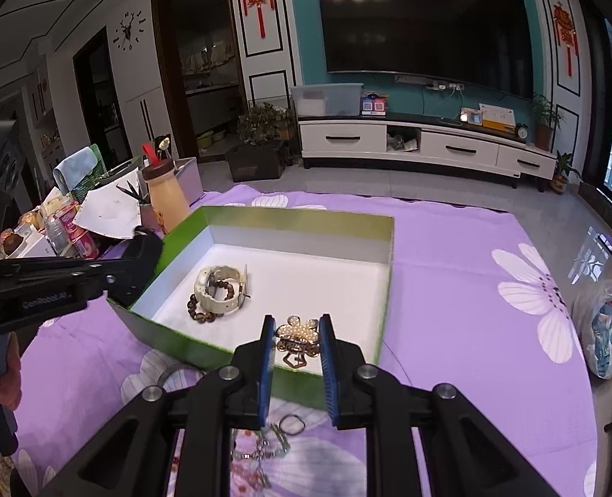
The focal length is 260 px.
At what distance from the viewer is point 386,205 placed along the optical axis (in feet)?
1.53

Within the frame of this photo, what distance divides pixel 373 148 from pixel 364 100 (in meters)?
0.35

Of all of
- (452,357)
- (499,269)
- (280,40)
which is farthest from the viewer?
(280,40)

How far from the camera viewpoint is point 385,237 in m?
0.31

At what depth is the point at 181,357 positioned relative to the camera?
22.6 cm

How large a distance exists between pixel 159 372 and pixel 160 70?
9.106 feet

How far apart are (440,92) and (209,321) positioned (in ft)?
6.88

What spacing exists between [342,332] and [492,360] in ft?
0.55

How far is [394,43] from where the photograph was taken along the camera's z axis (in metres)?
1.35

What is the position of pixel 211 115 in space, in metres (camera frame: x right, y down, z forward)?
(-1.230, -1.765, 2.962)

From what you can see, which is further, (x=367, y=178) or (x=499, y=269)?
(x=367, y=178)

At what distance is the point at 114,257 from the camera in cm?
41.1

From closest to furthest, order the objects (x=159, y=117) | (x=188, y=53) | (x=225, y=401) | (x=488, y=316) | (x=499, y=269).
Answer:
(x=225, y=401) → (x=488, y=316) → (x=499, y=269) → (x=159, y=117) → (x=188, y=53)

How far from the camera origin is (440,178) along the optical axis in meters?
1.63

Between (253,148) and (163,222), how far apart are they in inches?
57.00

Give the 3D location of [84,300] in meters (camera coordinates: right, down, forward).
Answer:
(-0.116, 0.026, 0.098)

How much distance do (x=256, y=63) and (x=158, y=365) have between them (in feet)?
7.20

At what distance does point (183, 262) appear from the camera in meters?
0.34

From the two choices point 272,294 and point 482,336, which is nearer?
point 482,336

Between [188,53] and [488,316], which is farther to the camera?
[188,53]

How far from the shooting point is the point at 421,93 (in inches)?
61.92

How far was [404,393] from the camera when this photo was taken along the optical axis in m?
0.06

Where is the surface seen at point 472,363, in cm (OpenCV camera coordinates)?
(16.7, 11.3, 20.3)
